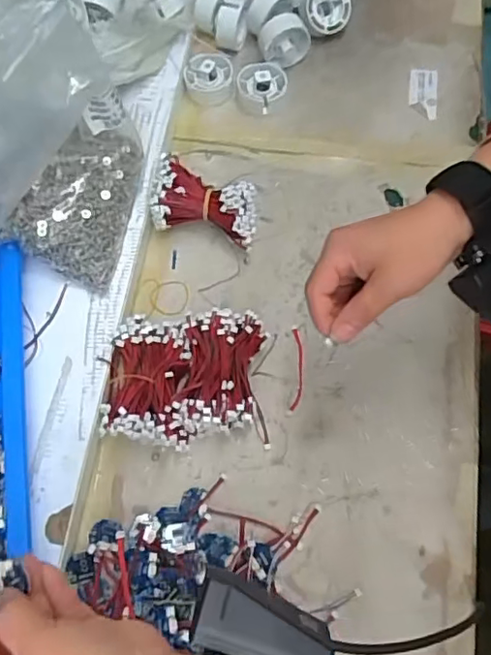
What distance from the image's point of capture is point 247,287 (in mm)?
554

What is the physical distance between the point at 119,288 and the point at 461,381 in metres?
0.327

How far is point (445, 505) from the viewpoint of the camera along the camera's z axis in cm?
48.2

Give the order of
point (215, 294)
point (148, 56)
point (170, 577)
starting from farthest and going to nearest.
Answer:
1. point (148, 56)
2. point (215, 294)
3. point (170, 577)

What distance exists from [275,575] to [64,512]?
180 mm

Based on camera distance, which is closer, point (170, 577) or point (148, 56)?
point (170, 577)

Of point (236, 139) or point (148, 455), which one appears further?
point (236, 139)

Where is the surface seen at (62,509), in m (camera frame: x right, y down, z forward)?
(-0.151, 0.149, 0.460)

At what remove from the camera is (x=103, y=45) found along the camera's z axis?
56.5cm

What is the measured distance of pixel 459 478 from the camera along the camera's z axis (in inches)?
19.22

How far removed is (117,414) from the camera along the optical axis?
46.5 cm

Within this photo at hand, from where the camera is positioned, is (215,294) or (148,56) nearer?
(215,294)

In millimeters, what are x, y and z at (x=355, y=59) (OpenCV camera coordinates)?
(127, -309, 648)

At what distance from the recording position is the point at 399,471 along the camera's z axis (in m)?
0.494

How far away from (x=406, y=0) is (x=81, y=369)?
0.588 metres

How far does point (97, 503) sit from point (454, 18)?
67.4 cm

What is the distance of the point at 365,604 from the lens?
455mm

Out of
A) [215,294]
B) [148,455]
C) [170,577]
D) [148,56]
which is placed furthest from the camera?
[148,56]

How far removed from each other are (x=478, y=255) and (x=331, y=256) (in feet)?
0.320

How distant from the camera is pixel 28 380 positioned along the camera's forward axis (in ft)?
1.618

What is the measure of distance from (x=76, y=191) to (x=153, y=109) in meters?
0.178

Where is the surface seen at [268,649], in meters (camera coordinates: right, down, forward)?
(0.011, 0.151, 0.267)

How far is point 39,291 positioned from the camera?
53.1 centimetres
